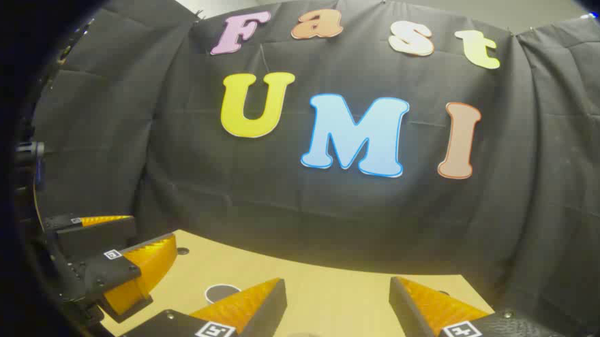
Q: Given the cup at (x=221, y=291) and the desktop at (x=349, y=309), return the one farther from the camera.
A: desktop
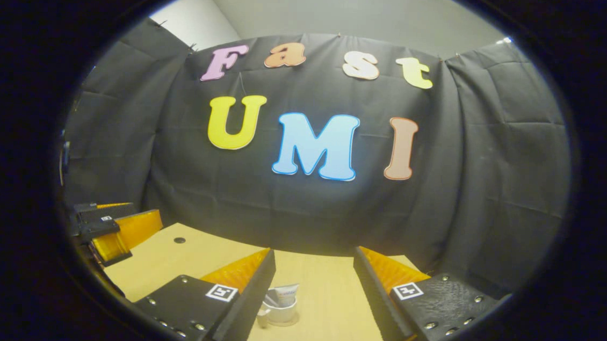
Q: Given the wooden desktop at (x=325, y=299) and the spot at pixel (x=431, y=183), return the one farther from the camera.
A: spot at pixel (x=431, y=183)
